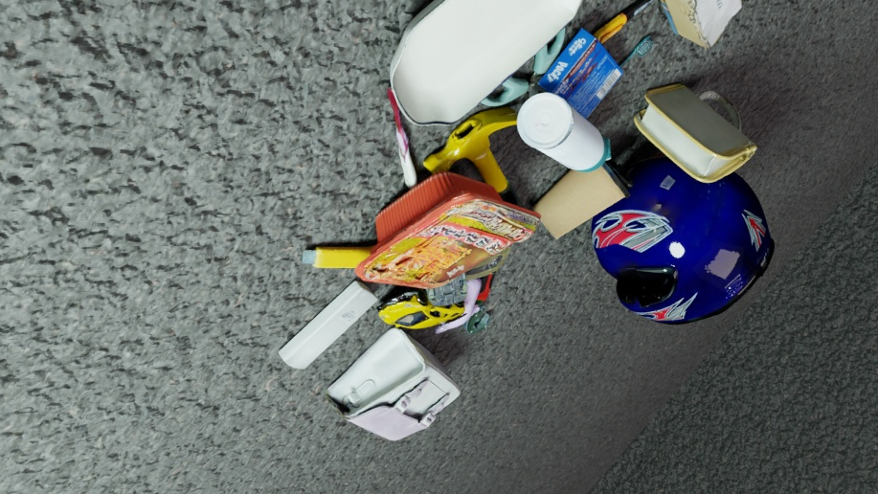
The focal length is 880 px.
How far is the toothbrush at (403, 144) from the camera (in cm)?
95.6
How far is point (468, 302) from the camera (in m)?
1.29
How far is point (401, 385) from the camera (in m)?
1.26
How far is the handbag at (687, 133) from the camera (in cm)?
132.4
